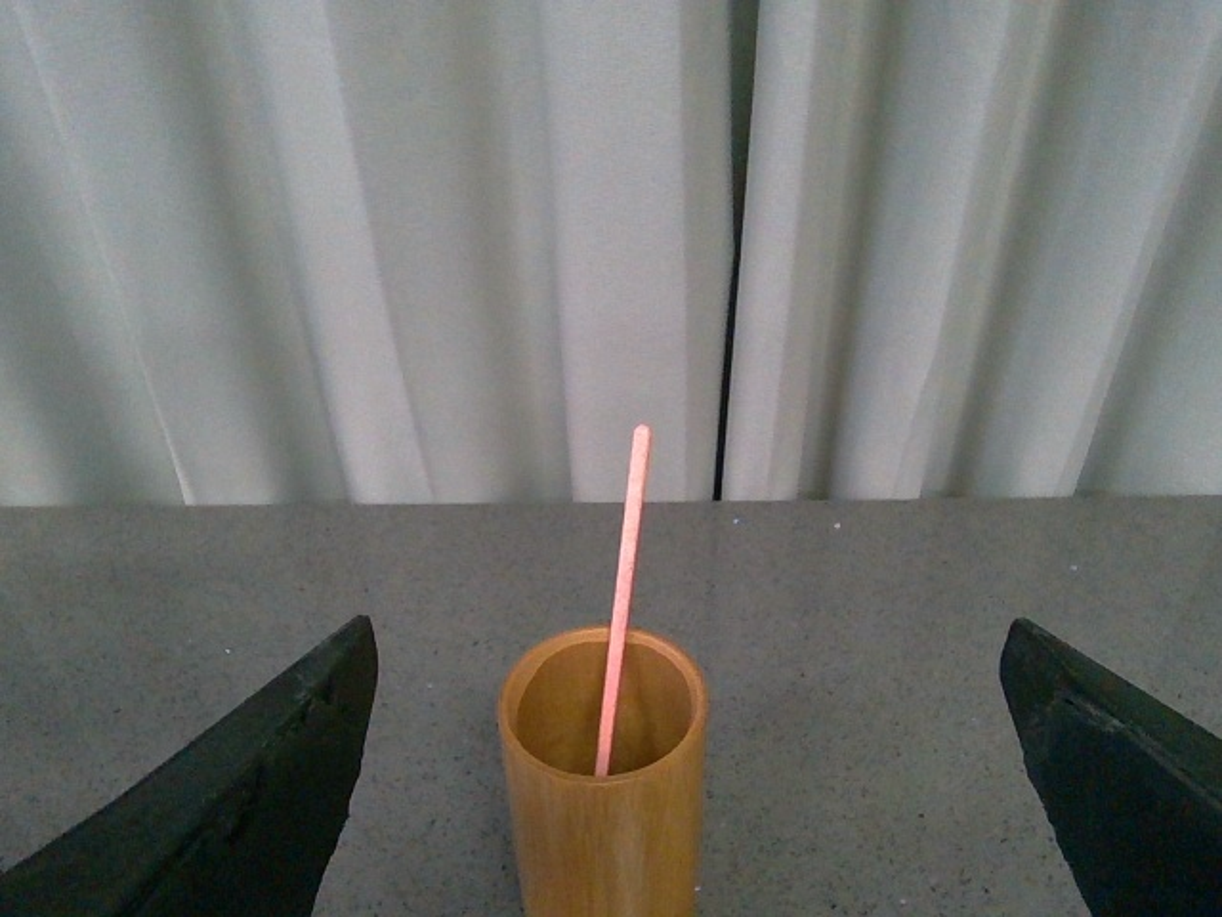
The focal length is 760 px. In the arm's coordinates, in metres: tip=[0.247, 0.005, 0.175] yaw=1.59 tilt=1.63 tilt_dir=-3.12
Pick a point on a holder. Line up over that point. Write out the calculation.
Holder: at (602, 784)
Spot straight below the gripper: below the image
Gap right in the image: about -0.016 m
Gap up in the image: about 0.106 m
Image right, in the arm's axes = (cos(yaw), sin(yaw)) = (cos(1.59), sin(1.59)) = (-0.019, 1.000)
Image up, in the arm's axes = (-sin(yaw), cos(yaw)) = (-1.000, -0.019)
Move = gap right * image right + gap up * image up = -0.016 * (-0.019, 1.000) + 0.106 * (-1.000, -0.019) = (-0.106, -0.018) m
Target = tip + move = (0.247, 0.005) + (-0.106, -0.018) = (0.141, -0.013) m
Length of the move = sqrt((-0.106)^2 + (-0.018)^2) = 0.108 m
Lined up before the move (within 0.02 m)? 0.108 >= 0.02, so no
